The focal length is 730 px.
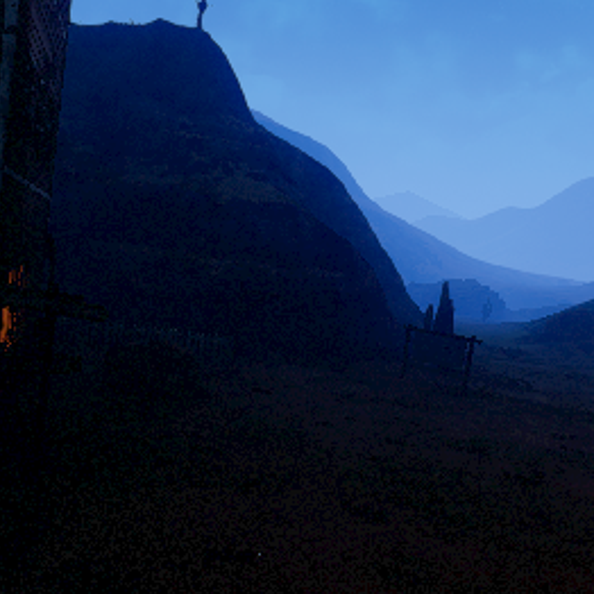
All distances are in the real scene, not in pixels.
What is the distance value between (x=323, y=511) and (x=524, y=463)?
25.4 feet

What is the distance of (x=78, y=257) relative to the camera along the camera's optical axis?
96.3 ft

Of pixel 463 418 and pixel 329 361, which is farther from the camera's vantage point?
pixel 329 361

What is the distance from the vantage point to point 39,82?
46.6 ft

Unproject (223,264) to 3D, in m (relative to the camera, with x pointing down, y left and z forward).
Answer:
(-1.40, 3.34, 31.21)

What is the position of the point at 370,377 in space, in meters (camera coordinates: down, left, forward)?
(3.22, -2.73, 29.36)

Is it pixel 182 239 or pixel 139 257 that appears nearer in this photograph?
pixel 139 257

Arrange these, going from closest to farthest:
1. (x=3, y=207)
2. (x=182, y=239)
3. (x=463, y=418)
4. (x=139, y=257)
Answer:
(x=3, y=207) → (x=463, y=418) → (x=139, y=257) → (x=182, y=239)

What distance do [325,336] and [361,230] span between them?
88.2ft

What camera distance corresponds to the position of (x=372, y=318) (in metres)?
35.6

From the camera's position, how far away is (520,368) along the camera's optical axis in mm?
42179

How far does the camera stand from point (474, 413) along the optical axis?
24.7 metres

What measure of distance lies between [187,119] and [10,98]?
39.3 metres

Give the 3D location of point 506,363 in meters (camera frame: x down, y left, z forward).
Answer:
(3.82, -11.43, 42.64)

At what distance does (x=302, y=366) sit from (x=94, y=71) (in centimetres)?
3306

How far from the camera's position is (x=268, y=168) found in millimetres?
44323

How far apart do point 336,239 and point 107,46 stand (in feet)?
95.7

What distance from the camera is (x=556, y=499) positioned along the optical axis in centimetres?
1511

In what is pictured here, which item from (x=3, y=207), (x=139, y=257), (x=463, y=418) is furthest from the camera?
(x=139, y=257)

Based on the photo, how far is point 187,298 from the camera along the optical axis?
1143 inches

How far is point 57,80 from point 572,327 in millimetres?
49385

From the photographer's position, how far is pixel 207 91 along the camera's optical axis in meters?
52.4
